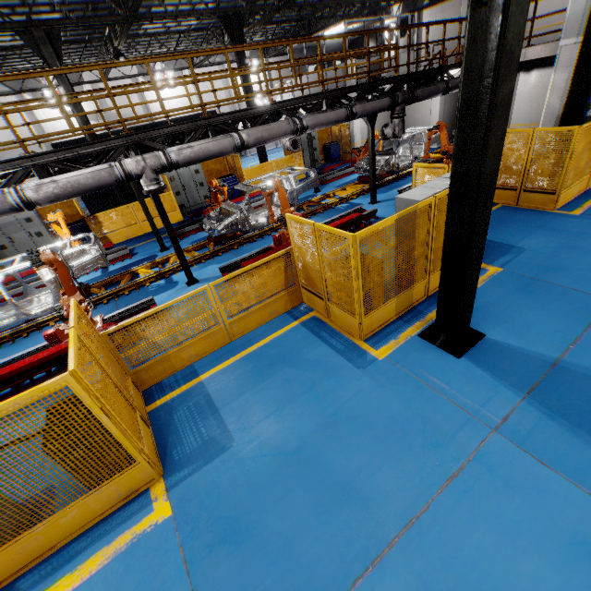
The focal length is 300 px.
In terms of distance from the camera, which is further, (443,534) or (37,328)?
(37,328)

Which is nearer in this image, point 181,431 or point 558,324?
point 181,431

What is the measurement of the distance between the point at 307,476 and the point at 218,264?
7567 millimetres

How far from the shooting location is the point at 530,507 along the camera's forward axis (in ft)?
10.7

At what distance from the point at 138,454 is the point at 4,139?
29897 mm

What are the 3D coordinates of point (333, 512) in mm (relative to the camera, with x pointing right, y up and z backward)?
(462, -2611, -3562)

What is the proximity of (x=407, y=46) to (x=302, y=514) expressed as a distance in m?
13.9

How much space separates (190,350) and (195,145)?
16.7ft

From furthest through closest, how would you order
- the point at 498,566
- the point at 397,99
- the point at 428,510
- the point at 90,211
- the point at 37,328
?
the point at 90,211 > the point at 397,99 > the point at 37,328 > the point at 428,510 > the point at 498,566

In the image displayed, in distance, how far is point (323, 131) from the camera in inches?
802

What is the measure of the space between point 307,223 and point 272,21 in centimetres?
2530

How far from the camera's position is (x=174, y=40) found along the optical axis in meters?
21.4

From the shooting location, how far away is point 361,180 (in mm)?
14539

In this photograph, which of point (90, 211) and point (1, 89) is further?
point (1, 89)

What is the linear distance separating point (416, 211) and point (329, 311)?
2.63m

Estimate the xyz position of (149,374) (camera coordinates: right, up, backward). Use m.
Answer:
(-2.86, -1.54, -5.77)

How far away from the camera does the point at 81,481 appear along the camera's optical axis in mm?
4008

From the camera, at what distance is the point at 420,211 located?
5371 millimetres

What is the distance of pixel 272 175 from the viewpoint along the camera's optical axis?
11820mm

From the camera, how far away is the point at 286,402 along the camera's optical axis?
16.3 ft

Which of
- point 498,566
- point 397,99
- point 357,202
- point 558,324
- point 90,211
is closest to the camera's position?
point 498,566

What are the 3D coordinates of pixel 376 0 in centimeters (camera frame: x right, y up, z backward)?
(492, 1796, -1798)

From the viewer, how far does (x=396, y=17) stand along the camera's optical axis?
1806 cm
